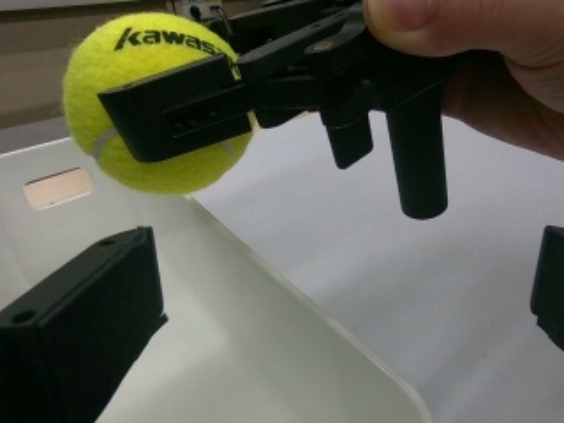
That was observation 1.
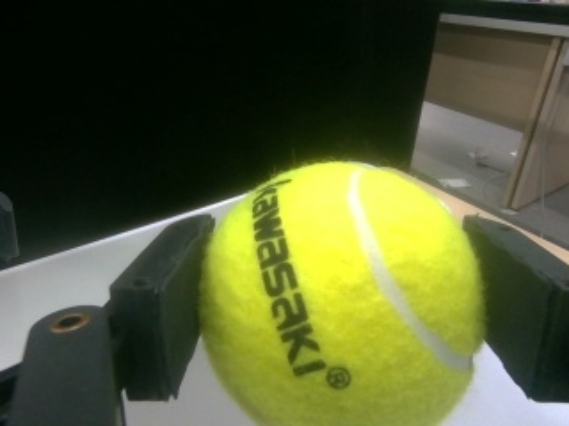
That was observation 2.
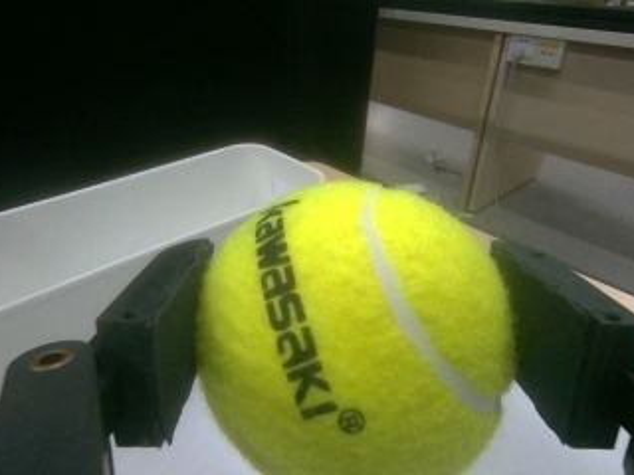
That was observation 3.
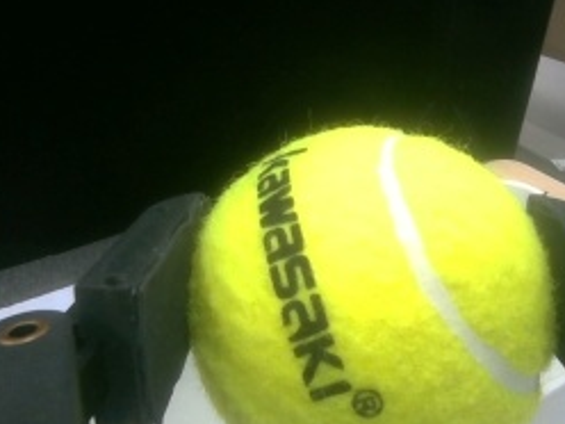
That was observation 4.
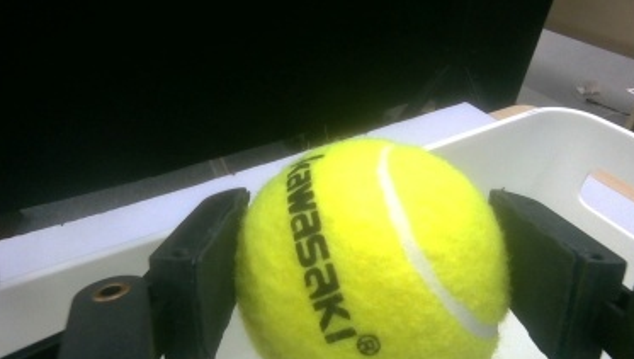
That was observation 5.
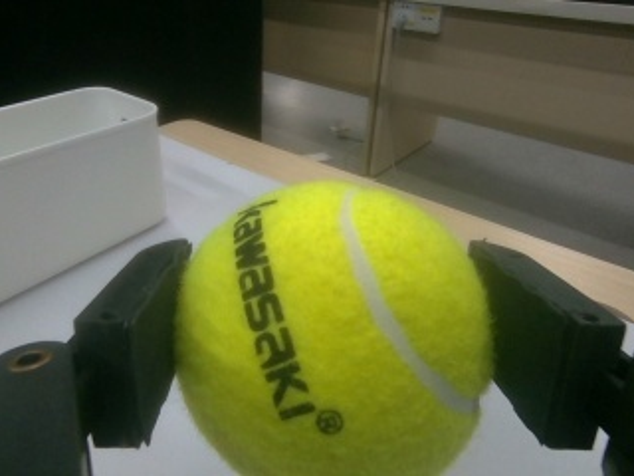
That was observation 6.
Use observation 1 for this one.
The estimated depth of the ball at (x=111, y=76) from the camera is 11 cm.
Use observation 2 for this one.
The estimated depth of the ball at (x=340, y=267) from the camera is 7 cm.
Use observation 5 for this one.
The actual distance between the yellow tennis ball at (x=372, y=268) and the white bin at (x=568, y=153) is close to 18 cm.
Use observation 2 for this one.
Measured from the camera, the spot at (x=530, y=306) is 7 cm away.
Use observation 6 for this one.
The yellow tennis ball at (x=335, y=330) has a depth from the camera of 7 cm.
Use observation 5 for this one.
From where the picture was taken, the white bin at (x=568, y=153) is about 18 cm away.
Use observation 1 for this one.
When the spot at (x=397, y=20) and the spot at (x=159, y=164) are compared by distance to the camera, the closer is the spot at (x=397, y=20).
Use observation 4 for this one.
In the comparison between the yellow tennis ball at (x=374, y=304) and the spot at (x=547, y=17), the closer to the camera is the yellow tennis ball at (x=374, y=304).
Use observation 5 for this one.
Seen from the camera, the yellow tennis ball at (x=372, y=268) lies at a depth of 6 cm.
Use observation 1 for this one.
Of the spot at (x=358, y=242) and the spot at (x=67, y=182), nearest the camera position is the spot at (x=358, y=242).
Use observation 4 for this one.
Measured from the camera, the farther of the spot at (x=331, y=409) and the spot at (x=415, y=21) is the spot at (x=415, y=21).
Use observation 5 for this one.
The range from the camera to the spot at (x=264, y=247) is 7 cm.
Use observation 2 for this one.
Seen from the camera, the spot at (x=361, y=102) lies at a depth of 138 cm.
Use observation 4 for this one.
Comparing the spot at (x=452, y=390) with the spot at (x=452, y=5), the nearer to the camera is the spot at (x=452, y=390).
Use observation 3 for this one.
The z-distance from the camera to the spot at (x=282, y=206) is 9 cm.
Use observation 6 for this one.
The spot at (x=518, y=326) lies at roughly 8 cm from the camera.
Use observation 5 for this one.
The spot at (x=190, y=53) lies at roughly 81 cm from the camera.
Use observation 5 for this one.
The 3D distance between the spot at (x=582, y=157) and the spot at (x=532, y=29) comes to 112 cm.
